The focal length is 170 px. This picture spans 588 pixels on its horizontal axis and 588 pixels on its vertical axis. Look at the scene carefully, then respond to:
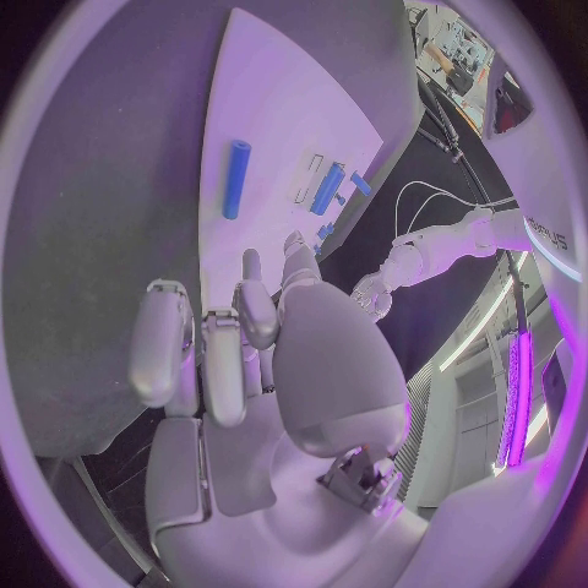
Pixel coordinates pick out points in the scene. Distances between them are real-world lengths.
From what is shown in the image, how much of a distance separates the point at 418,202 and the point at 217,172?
820 mm

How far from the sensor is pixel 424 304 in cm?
83.5

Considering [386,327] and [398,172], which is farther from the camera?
[386,327]

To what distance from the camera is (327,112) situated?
0.127 meters

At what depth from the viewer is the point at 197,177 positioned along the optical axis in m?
0.097

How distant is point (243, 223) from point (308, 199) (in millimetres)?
91

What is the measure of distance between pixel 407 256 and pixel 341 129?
0.319 m

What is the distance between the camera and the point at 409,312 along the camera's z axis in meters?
0.903

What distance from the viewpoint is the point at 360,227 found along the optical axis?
0.762m

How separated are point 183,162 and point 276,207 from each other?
0.405 feet

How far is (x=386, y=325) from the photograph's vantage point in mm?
1011

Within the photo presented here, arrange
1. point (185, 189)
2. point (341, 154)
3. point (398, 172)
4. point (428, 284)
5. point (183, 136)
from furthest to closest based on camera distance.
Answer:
point (428, 284)
point (398, 172)
point (341, 154)
point (185, 189)
point (183, 136)

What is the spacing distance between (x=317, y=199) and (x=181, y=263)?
0.574 feet

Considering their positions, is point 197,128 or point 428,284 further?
point 428,284

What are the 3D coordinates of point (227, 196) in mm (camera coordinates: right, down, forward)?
(-47, -59, 113)

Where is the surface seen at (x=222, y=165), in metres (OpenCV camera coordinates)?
(-0.048, -0.075, 0.101)

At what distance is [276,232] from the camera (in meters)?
0.232

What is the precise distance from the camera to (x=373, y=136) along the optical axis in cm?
23.0

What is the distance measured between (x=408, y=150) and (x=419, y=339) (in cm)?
93.3

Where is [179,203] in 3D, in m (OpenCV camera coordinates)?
(-0.080, -0.053, 0.099)

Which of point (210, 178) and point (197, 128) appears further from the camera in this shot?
point (210, 178)

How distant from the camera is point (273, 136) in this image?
113 millimetres

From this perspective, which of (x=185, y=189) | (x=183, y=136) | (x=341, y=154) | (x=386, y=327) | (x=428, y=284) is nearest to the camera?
(x=183, y=136)
